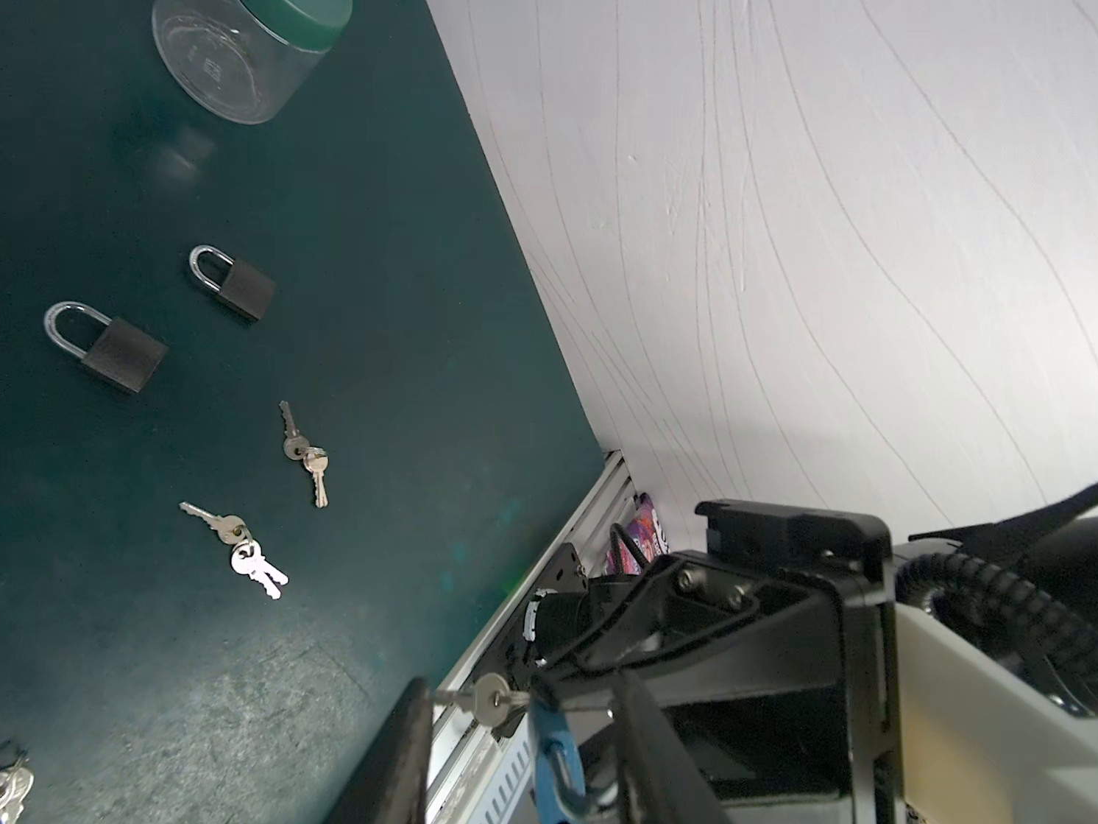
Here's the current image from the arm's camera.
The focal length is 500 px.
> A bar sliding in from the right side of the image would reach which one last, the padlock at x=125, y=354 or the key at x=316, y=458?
the padlock
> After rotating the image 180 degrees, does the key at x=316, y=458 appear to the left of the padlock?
yes
